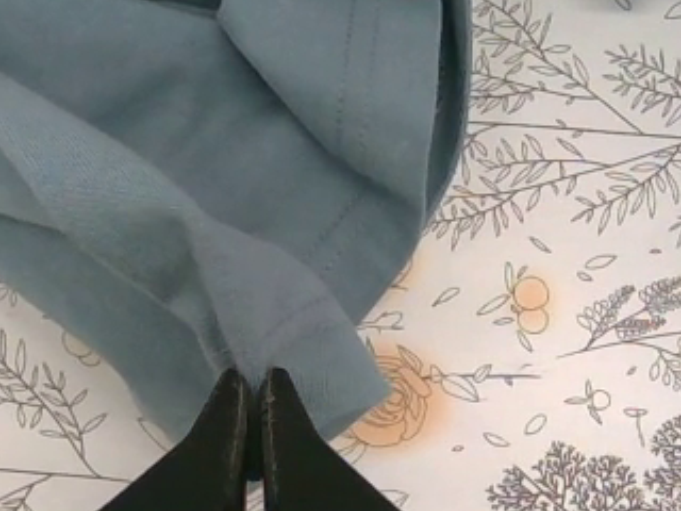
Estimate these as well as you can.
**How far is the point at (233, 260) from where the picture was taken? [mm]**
149 millimetres

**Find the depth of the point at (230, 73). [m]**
0.226 metres

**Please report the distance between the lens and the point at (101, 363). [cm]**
23.1 centimetres

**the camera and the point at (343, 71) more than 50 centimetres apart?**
No

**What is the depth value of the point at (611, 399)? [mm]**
246 millimetres

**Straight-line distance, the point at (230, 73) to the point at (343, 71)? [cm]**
3.3 centimetres

